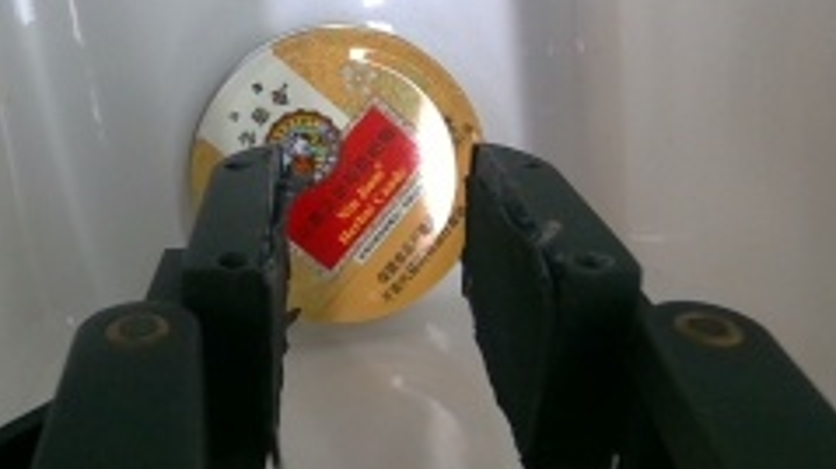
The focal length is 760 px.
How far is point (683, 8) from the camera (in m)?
0.203
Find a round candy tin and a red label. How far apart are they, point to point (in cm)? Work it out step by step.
Round candy tin: at (341, 92), depth ≈ 16.9 cm
Red label: at (337, 211), depth ≈ 17.2 cm
Difference in the image plane ≈ 2.7 cm
Depth difference = 17.2 − 16.9 = 0.3 cm
Straight-line distance = √(difference in the image plane² + depth difference²) = √(2.7² + 0.3²) = 2.7 cm
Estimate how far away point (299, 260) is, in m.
0.172
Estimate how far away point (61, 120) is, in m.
0.190
